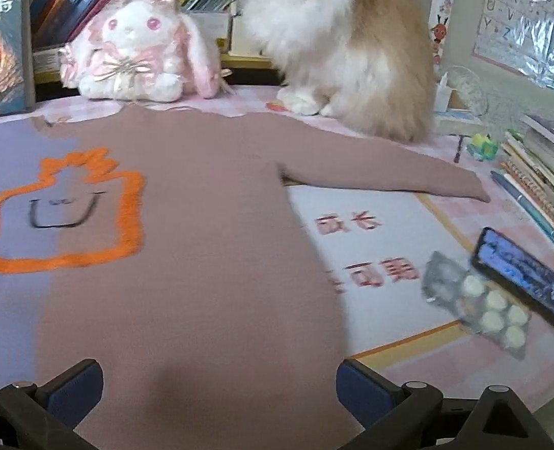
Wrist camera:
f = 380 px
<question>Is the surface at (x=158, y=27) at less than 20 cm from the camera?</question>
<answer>no</answer>
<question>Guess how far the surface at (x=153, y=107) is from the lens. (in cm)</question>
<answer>Approximately 49.4 cm.</answer>
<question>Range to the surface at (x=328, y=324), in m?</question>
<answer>0.239 m from the camera.</answer>
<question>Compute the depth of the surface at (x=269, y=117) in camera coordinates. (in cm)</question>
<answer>It's roughly 46.3 cm from the lens.</answer>
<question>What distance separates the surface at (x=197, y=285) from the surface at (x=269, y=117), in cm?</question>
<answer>Estimated: 28.4 cm.</answer>
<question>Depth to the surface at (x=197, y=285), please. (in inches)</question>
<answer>Close to 9.6 in.</answer>
